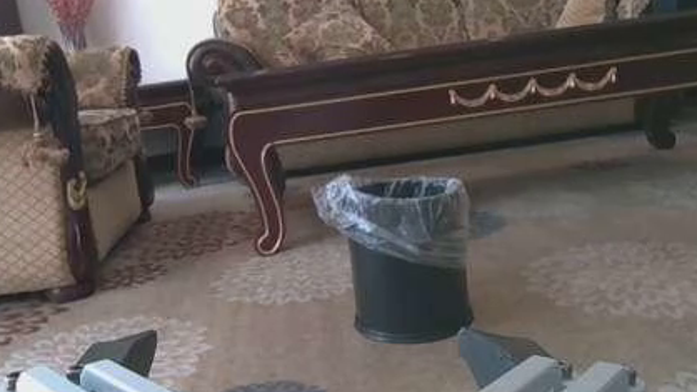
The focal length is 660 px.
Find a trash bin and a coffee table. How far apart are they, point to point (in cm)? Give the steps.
Trash bin: pixel (406, 256), depth ≈ 115.4 cm
Coffee table: pixel (524, 84), depth ≈ 178.3 cm
Gap across the image ≈ 60.3 cm
Depth gap = 178.3 - 115.4 = 62.9 cm
Distance = sqrt(gap across the image^2 + depth gap^2) = sqrt(60.3^2 + 62.9^2) = 87.1 cm
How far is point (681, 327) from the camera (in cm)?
109.6
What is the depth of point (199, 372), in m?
1.19
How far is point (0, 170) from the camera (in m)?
1.59
